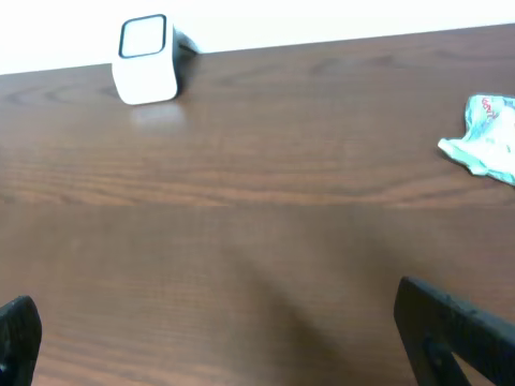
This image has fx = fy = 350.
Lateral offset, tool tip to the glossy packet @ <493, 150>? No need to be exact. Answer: Right 0.25m.
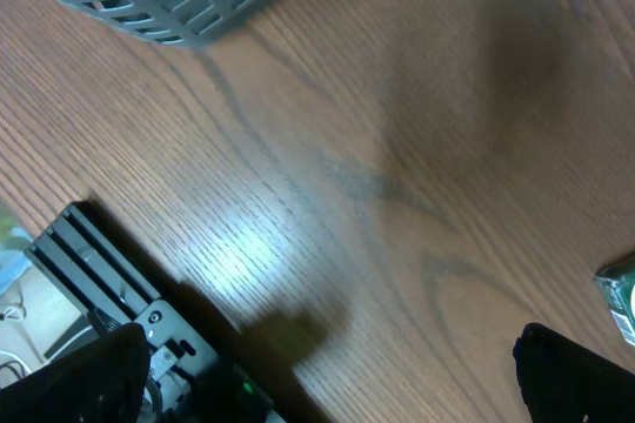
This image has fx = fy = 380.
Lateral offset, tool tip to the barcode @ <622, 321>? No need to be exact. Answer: Right 0.23m.
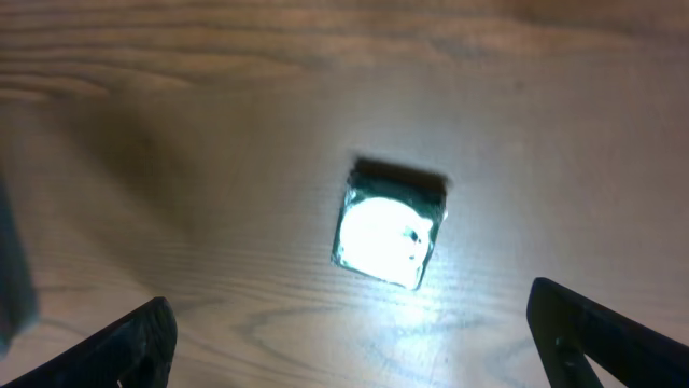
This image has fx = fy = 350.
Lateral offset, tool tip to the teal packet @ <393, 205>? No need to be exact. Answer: Right 0.03m.
